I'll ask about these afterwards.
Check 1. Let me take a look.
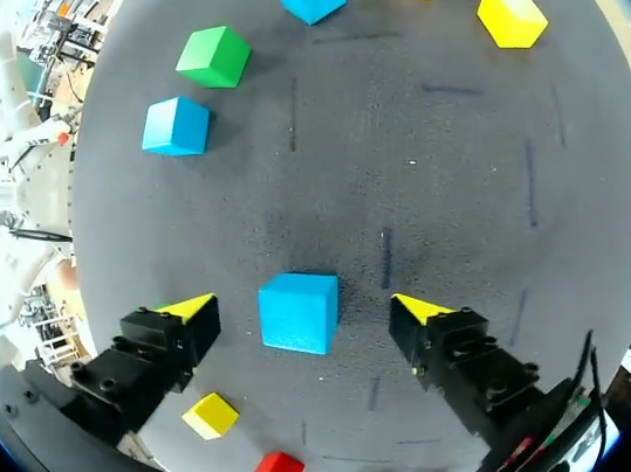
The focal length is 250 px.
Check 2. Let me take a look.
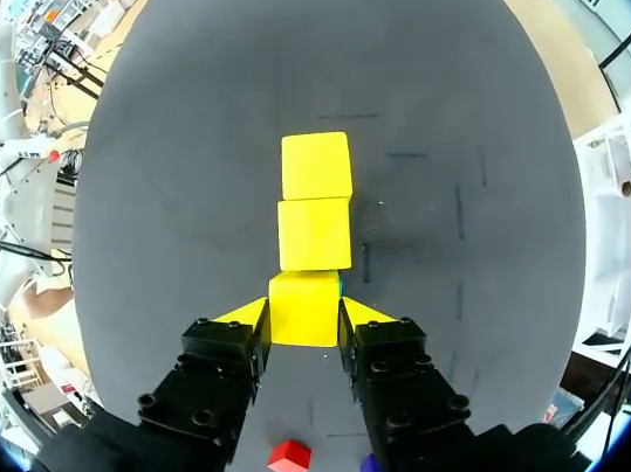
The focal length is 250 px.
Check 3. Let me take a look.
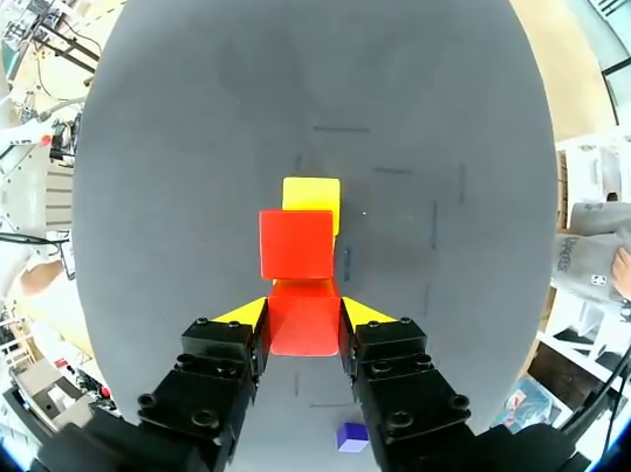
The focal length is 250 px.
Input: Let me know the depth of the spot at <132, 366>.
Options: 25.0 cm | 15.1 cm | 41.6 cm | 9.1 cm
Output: 25.0 cm
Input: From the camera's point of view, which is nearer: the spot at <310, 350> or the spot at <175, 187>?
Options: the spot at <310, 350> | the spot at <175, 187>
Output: the spot at <310, 350>
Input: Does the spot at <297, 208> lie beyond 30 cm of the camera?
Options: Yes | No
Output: No
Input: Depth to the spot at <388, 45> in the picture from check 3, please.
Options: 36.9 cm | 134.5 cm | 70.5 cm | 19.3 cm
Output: 19.3 cm
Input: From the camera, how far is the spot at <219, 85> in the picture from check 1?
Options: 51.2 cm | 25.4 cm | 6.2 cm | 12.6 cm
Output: 12.6 cm
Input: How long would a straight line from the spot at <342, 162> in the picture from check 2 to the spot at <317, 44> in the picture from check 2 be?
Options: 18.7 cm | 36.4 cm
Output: 18.7 cm
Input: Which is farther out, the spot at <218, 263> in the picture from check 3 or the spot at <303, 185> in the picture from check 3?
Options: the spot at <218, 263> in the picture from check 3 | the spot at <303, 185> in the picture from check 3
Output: the spot at <218, 263> in the picture from check 3
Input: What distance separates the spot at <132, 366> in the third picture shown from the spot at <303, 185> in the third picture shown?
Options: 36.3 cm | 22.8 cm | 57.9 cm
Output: 36.3 cm
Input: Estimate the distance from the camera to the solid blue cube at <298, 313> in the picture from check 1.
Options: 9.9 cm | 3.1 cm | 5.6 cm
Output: 9.9 cm
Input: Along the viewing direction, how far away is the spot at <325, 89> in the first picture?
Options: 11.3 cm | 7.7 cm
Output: 11.3 cm
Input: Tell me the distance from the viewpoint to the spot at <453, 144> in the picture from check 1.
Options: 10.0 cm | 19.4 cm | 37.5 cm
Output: 10.0 cm
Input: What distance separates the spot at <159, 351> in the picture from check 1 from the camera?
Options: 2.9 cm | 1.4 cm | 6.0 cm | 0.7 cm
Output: 6.0 cm
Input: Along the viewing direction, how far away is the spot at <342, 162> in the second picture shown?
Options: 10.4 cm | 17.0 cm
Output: 10.4 cm
